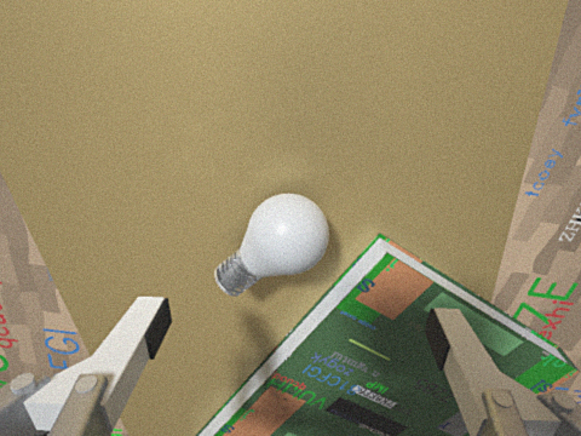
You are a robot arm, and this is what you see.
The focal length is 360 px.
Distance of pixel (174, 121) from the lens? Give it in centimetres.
The distance between the camera and pixel (174, 121) comes out to 14.8 centimeters.

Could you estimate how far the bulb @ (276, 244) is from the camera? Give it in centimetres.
The distance from the camera to the bulb @ (276, 244) is 13.5 centimeters.

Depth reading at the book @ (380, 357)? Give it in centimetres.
The camera sees the book @ (380, 357) at a depth of 18.6 centimeters.

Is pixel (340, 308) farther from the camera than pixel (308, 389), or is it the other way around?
Comparing pixel (340, 308) with pixel (308, 389), the object at greater depth is pixel (308, 389).

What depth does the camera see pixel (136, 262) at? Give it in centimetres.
In this image, the depth of pixel (136, 262) is roughly 18.2 centimeters.

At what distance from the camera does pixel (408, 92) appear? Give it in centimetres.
Seen from the camera, pixel (408, 92) lies at a depth of 13.9 centimeters.

